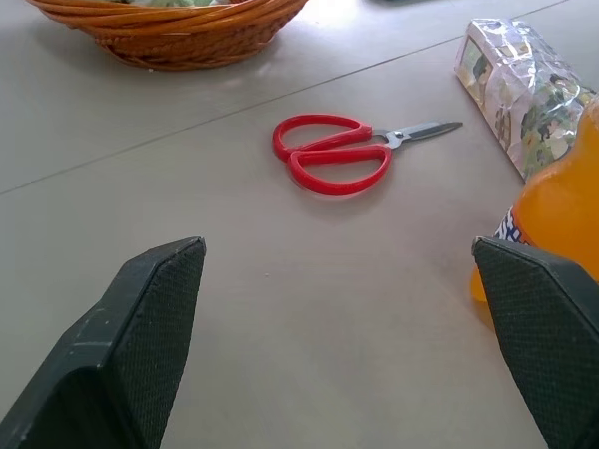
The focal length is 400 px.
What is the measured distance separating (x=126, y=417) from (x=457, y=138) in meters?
0.30

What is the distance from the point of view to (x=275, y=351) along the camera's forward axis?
176 mm

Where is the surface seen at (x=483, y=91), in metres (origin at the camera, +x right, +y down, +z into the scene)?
(0.147, -0.106, 0.313)

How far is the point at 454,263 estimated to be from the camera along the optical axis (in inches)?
8.75

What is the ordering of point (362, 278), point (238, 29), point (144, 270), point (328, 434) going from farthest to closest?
point (238, 29) > point (362, 278) > point (328, 434) > point (144, 270)

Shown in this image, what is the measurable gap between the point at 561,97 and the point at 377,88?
5.80 inches

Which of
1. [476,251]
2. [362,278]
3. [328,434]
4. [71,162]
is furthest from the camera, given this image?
[71,162]

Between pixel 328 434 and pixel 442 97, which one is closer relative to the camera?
pixel 328 434

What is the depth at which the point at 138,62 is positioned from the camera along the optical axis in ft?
1.11

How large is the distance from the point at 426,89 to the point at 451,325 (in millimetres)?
239

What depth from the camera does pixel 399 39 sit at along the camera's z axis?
0.43 m

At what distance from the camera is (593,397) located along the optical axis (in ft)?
0.20

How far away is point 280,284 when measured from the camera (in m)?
0.20

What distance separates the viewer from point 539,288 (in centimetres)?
7.3

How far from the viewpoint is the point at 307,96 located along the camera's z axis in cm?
33.5

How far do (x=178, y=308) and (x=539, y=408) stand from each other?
73 mm

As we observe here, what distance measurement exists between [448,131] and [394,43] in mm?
161

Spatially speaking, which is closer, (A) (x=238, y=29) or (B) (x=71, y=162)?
(B) (x=71, y=162)

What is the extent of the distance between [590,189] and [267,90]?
263 millimetres

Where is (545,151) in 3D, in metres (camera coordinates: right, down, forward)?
(0.153, -0.046, 0.243)

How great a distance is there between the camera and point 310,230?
0.763ft

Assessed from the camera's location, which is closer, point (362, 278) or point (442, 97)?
point (362, 278)

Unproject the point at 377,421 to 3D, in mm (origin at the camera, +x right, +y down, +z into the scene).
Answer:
(32, 81, 160)
